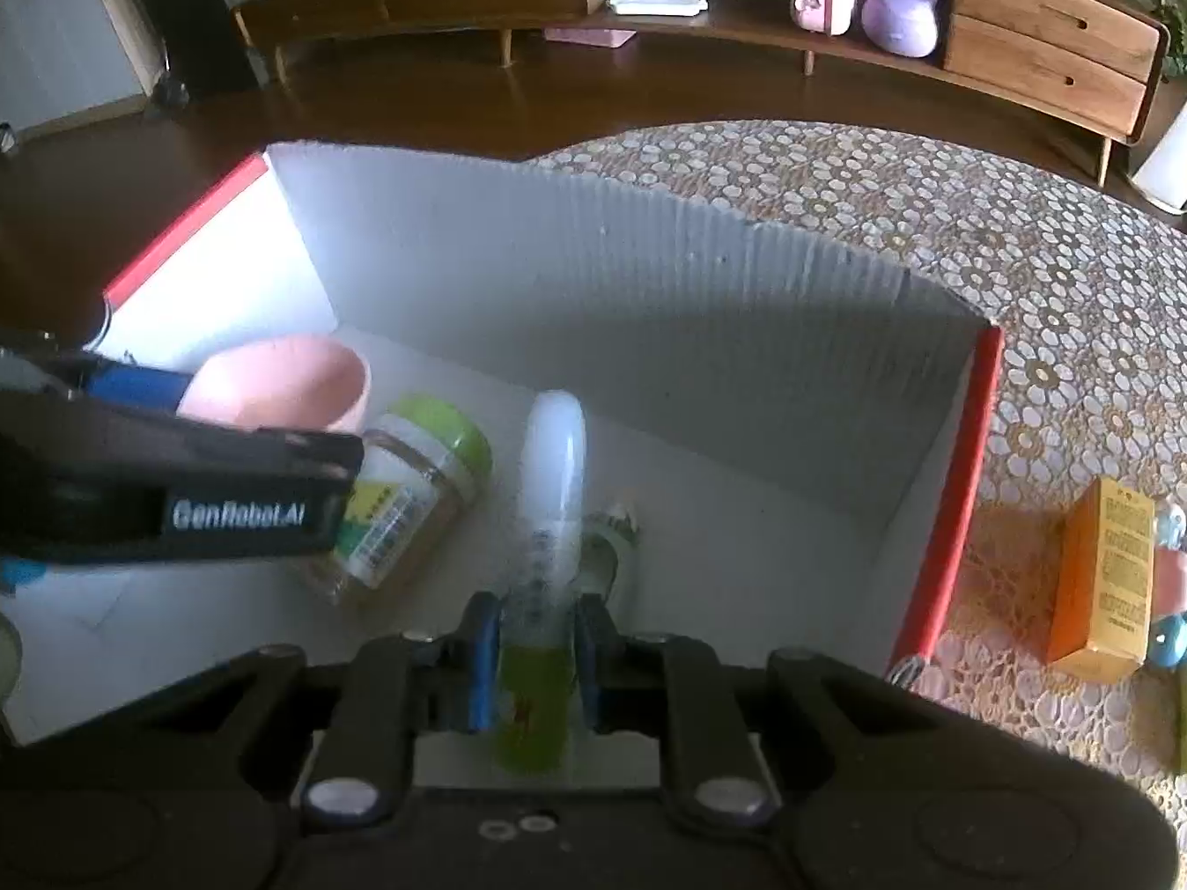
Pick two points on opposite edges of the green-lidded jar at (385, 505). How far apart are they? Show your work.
Real size ≈ 7.3 cm
Edge pixels: (322, 579), (465, 414)
Size in the image = √((465 − 322)² + (579 − 414)²) = 218 px
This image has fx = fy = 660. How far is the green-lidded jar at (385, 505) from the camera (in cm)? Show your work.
Depth = focal length × real size / size in the image = 660 × 7.3 / 218 = 22.1 cm
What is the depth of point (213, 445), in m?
0.125
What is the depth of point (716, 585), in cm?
21.6
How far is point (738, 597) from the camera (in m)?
0.212
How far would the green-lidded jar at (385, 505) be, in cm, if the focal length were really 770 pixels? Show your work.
Depth = focal length × real size / size in the image = 770 × 7.3 / 218 = 25.8 cm
